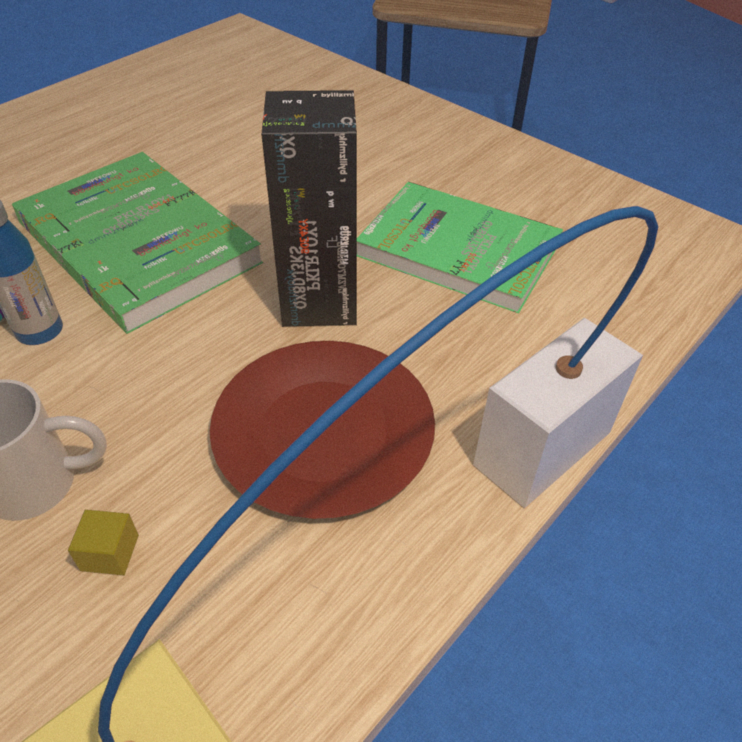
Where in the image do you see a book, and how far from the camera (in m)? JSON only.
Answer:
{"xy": [455, 243], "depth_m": 0.763}

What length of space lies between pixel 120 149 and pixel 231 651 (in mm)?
678

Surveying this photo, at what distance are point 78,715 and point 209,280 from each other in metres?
0.43

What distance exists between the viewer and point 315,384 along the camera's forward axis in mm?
649

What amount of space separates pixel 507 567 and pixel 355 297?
0.28 m

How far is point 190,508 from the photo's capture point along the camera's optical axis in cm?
56.5

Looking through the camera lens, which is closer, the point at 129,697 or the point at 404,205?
the point at 129,697

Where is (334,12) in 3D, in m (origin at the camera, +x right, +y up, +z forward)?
(-0.149, 1.448, 2.903)

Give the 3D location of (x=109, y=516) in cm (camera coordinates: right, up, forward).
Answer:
(-19.0, -10.6, 52.1)

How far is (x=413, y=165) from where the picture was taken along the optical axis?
903 millimetres

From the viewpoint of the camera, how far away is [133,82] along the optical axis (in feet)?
3.41

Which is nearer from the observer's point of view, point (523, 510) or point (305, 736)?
point (305, 736)

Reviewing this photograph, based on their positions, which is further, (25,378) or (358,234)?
(358,234)

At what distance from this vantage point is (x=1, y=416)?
56.4 cm

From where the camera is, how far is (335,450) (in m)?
0.60

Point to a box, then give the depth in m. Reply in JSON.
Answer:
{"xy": [312, 203], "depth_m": 0.600}

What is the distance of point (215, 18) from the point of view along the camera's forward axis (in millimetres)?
2852

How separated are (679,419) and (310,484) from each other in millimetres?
1164

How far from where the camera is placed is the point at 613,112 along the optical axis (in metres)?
2.39
